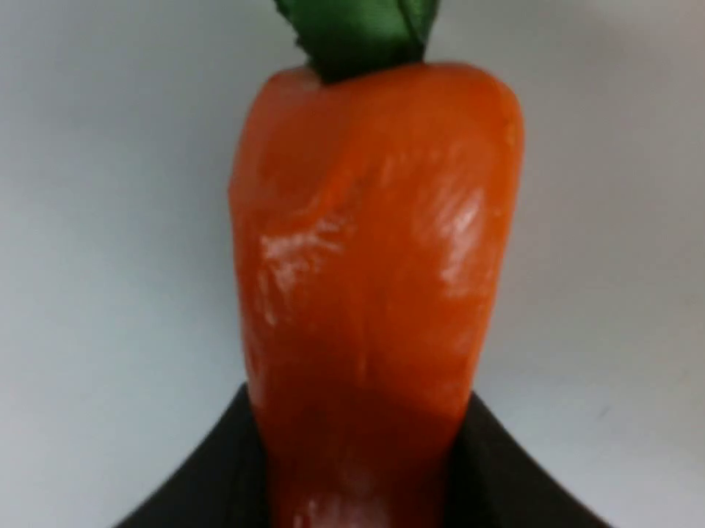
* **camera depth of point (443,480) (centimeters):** 8.6
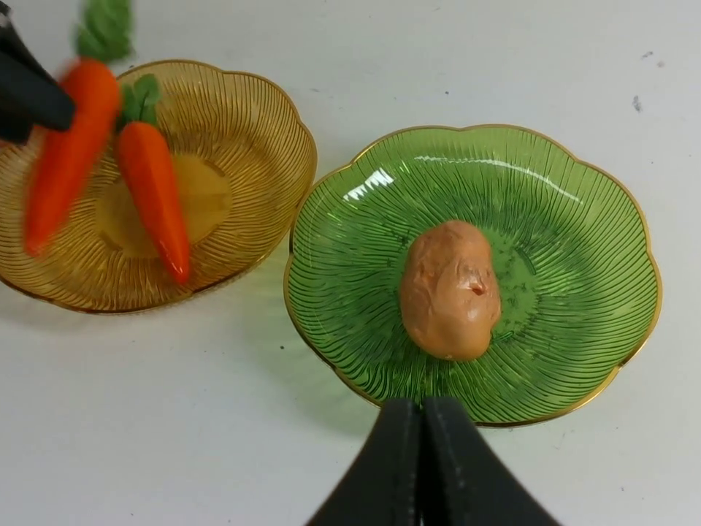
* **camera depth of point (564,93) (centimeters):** 59.8
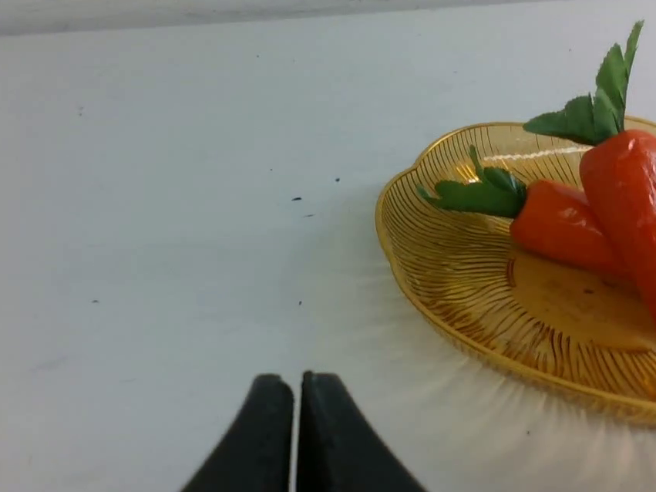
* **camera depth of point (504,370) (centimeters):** 30.8
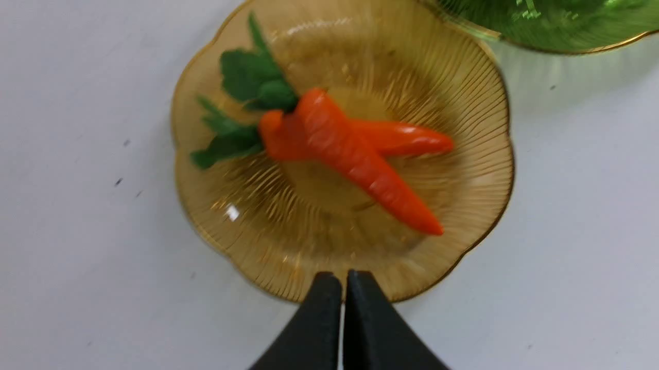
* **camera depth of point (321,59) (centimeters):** 35.8
